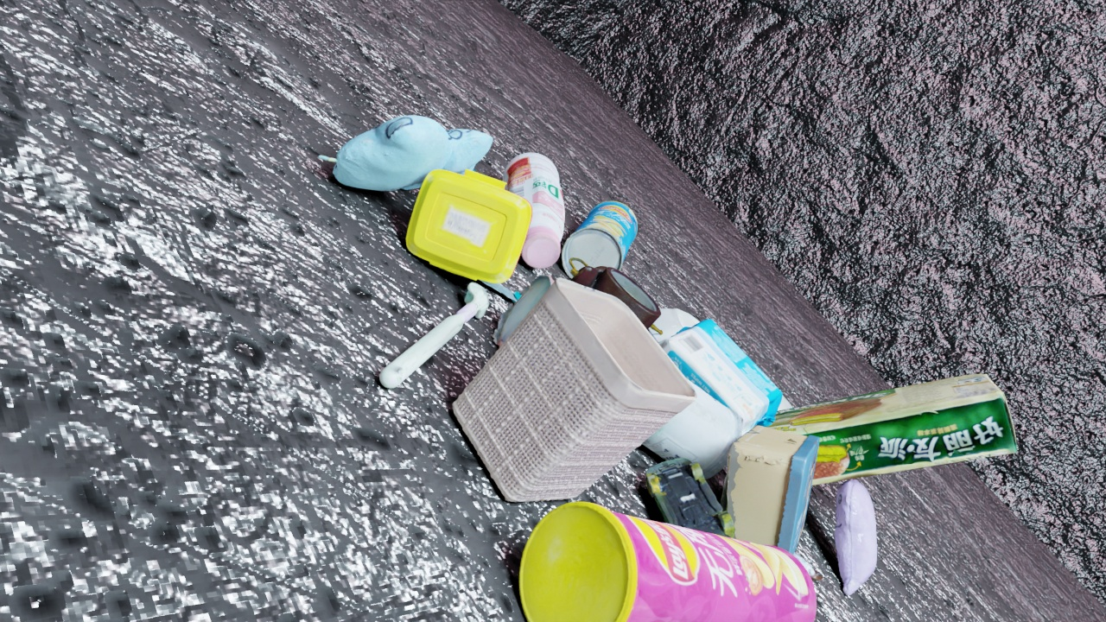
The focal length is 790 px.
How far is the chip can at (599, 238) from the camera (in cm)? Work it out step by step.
Edge pixels: (566, 238), (634, 238)
Real size across the line of sight ≈ 8.5 cm
Size in pixels = 634 - 566 = 68 px
Distance = focal length × real size / size in pixels = 790 × 8.5 / 68 = 98.8 cm
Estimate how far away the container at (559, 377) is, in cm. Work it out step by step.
Edge pixels: (482, 461), (645, 326)
Real size across the line of sight ≈ 13.1 cm
Size in pixels = √((645 - 482)² + (461 - 326)²) = 212 px
Distance = focal length × real size / size in pixels = 790 × 13.1 / 212 = 48.8 cm
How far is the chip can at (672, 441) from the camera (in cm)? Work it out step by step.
Edge pixels: (529, 285), (740, 435)
Real size across the line of sight ≈ 21.1 cm
Size in pixels = √((740 - 529)² + (435 - 285)²) = 259 px
Distance = focal length × real size / size in pixels = 790 × 21.1 / 259 = 64.4 cm
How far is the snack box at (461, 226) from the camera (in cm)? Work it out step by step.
Edge pixels: (413, 204), (524, 241)
Real size across the line of sight ≈ 9.7 cm
Size in pixels = √((524 - 413)² + (241 - 204)²) = 117 px
Distance = focal length × real size / size in pixels = 790 × 9.7 / 117 = 65.5 cm
